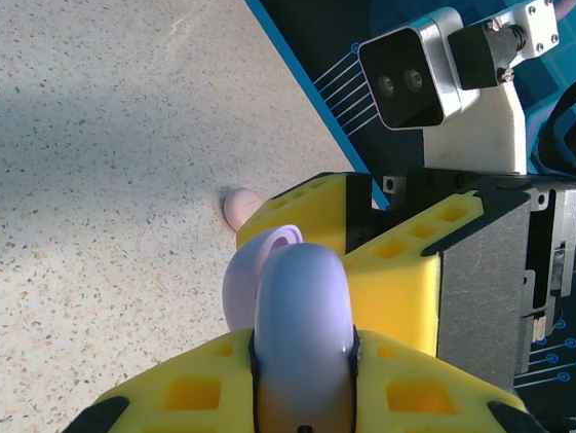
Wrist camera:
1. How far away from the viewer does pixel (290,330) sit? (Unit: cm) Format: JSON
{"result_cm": 7.5}
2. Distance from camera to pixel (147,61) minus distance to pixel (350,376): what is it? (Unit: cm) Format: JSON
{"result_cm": 33.9}
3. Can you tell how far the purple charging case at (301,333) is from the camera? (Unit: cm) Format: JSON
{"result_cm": 7.5}
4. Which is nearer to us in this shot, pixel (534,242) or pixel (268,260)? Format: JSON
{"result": "pixel (268,260)"}
